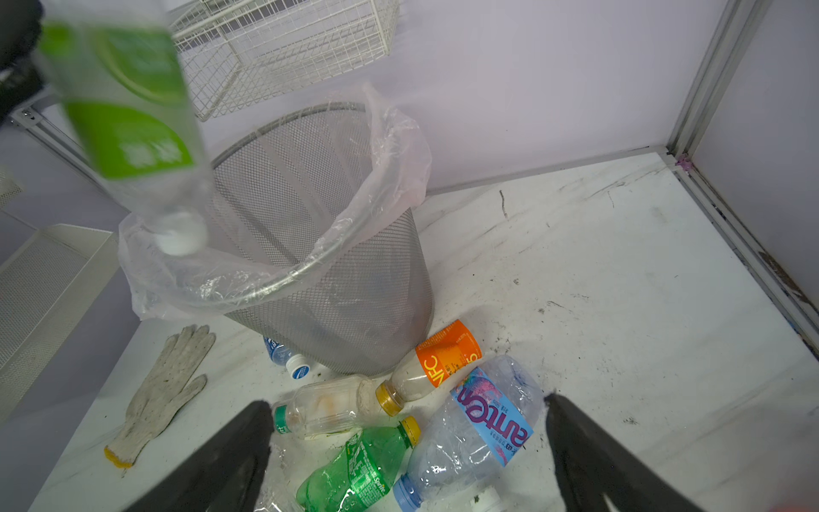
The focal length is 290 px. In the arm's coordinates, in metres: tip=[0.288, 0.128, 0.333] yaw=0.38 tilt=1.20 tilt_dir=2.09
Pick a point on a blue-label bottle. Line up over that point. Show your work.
Blue-label bottle: pixel (492, 421)
Going straight down, the gripper lands at: (493, 481)
Error right in the image ≈ 0.014 m
Error up in the image ≈ 0.045 m
Image right, in the arm's axes = (cos(yaw), sin(yaw)) = (cos(0.38), sin(0.38)) = (0.929, 0.371)
Image up, in the arm's axes = (-sin(yaw), cos(yaw)) = (-0.371, 0.929)
Move = error right × image right + error up × image up = 0.014 × (0.929, 0.371) + 0.045 × (-0.371, 0.929) = (-0.004, 0.047) m
New position = tip + move = (0.288, 0.128) + (-0.004, 0.047) = (0.284, 0.175) m
Distance to move = √((-0.004)² + 0.047²) = 0.047 m
Lined up before the move (within 0.02 m)? 0.047 ≥ 0.02, so no
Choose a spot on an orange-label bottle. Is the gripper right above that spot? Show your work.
Orange-label bottle: pixel (447, 354)
Going straight down, the gripper lands at: (493, 481)
Error right in the image ≈ -0.027 m
Error up in the image ≈ 0.118 m
Image right, in the arm's axes = (cos(yaw), sin(yaw)) = (cos(0.38), sin(0.38)) = (0.929, 0.371)
Image up, in the arm's axes = (-sin(yaw), cos(yaw)) = (-0.371, 0.929)
Move = error right × image right + error up × image up = -0.027 × (0.929, 0.371) + 0.118 × (-0.371, 0.929) = (-0.069, 0.100) m
New position = tip + move = (0.288, 0.128) + (-0.069, 0.100) = (0.219, 0.228) m
Distance to move = √((-0.069)² + 0.100²) = 0.121 m
Lined up (within 0.02 m)? 0.121 ≥ 0.02, so no
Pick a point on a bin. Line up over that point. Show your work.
Bin: pixel (337, 284)
Going straight down, the gripper lands at: (493, 481)
Error right in the image ≈ -0.084 m
Error up in the image ≈ 0.115 m
Image right, in the arm's axes = (cos(yaw), sin(yaw)) = (cos(0.38), sin(0.38)) = (0.929, 0.371)
Image up, in the arm's axes = (-sin(yaw), cos(yaw)) = (-0.371, 0.929)
Move = error right × image right + error up × image up = -0.084 × (0.929, 0.371) + 0.115 × (-0.371, 0.929) = (-0.121, 0.076) m
New position = tip + move = (0.288, 0.128) + (-0.121, 0.076) = (0.167, 0.204) m
Distance to move = √((-0.121)² + 0.076²) = 0.143 m
Lined up before the move (within 0.02 m)? 0.143 ≥ 0.02, so no
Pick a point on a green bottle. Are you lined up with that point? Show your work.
Green bottle: pixel (358, 461)
Going straight down, the gripper lands at: (493, 481)
Error right in the image ≈ -0.143 m
Error up in the image ≈ 0.017 m
Image right, in the arm's axes = (cos(yaw), sin(yaw)) = (cos(0.38), sin(0.38)) = (0.929, 0.371)
Image up, in the arm's axes = (-sin(yaw), cos(yaw)) = (-0.371, 0.929)
Move = error right × image right + error up × image up = -0.143 × (0.929, 0.371) + 0.017 × (-0.371, 0.929) = (-0.139, -0.037) m
New position = tip + move = (0.288, 0.128) + (-0.139, -0.037) = (0.149, 0.091) m
Distance to move = √((-0.139)² + (-0.037)²) = 0.144 m
Lined up (within 0.02 m)? 0.144 ≥ 0.02, so no
